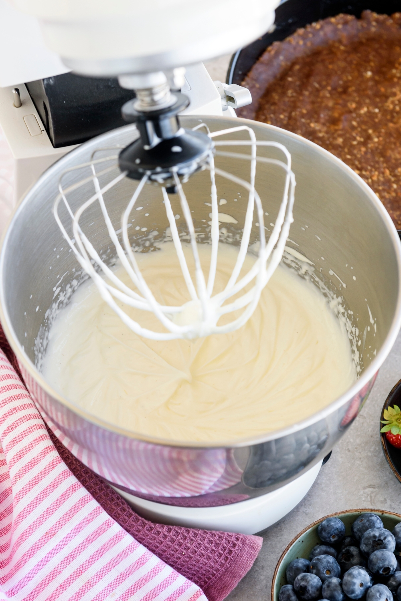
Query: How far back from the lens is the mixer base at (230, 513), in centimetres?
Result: About 48.5 cm
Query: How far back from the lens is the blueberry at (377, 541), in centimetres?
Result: About 47.4 cm
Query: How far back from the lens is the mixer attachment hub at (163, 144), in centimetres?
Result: About 35.8 cm
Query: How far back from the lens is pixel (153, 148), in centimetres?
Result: About 35.8 cm
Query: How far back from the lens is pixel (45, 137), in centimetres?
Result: About 52.1 cm
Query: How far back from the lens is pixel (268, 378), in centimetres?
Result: About 54.0 cm
